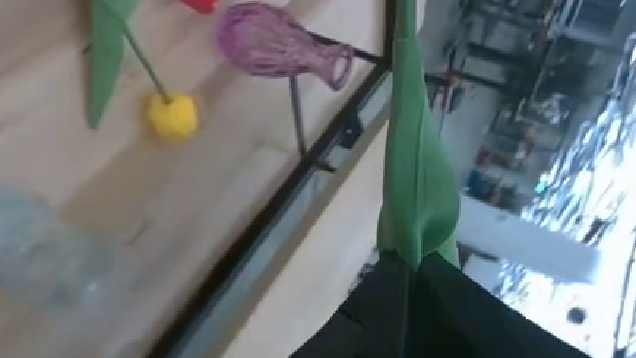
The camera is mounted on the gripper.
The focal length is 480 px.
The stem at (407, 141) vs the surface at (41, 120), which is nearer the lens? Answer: The stem at (407, 141).
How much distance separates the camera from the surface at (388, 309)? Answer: Roughly 7 centimetres.
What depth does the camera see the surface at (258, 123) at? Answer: Roughly 52 centimetres.
